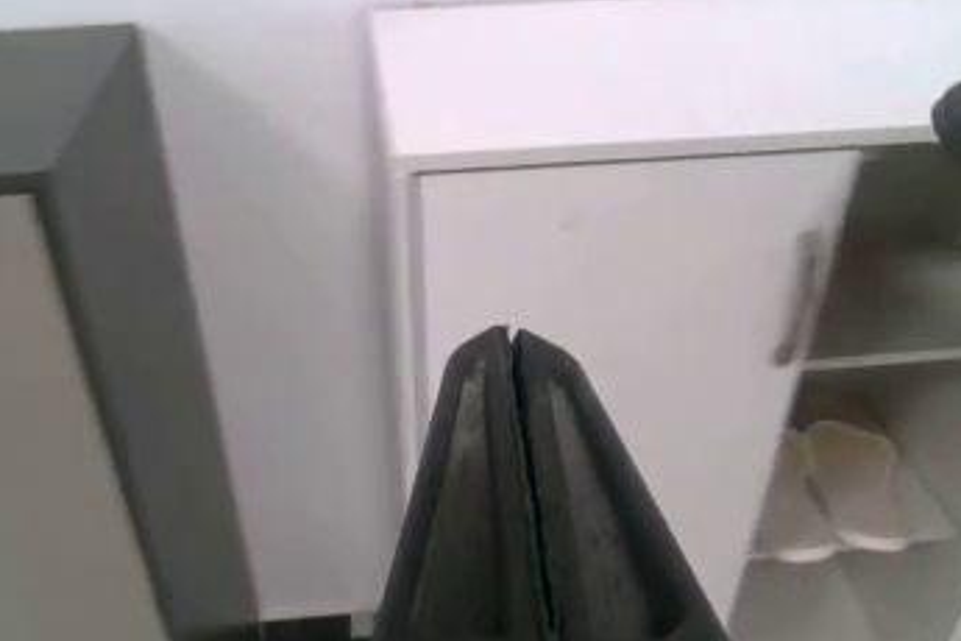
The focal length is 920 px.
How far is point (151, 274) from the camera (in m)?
0.568
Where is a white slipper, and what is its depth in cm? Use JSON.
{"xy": [850, 455], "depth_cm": 75.0}
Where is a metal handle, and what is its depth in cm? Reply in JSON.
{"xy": [803, 288], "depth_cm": 46.8}
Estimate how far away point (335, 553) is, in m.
0.916
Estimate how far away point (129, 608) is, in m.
0.560
